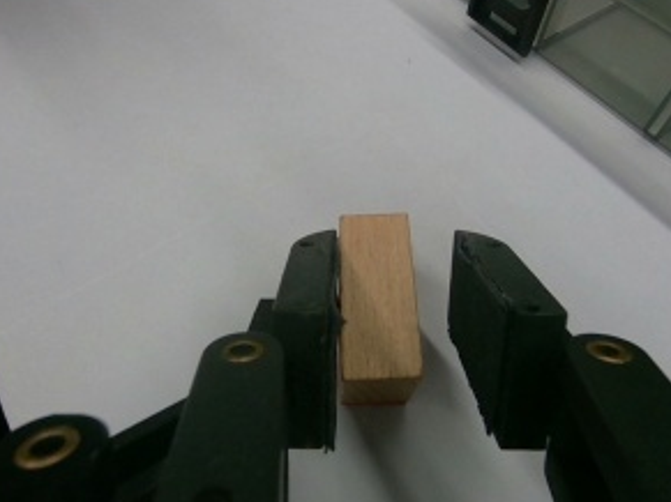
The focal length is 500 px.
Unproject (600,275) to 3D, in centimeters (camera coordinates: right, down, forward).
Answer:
(6.8, 0.6, 12.6)

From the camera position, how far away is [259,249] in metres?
0.133

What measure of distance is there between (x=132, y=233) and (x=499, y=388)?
0.104m

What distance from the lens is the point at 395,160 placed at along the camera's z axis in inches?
5.77

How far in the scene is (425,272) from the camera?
12.8 centimetres

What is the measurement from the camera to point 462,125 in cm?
15.2

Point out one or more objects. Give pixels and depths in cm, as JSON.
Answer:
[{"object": "wooden block", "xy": [379, 307], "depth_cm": 8.4}]

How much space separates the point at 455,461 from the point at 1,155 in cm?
15.3

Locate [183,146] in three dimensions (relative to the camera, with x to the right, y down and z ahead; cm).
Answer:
(-4.6, -3.2, 15.2)

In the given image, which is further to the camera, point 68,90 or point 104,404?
point 68,90

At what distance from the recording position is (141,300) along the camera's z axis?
0.127 metres

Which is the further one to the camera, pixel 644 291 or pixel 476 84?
pixel 476 84

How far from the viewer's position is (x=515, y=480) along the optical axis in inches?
4.10

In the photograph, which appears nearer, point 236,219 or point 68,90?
point 236,219

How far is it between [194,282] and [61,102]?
0.083 m

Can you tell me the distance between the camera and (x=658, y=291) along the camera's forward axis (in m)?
0.124

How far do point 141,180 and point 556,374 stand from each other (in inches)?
4.77

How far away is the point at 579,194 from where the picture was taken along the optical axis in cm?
13.9
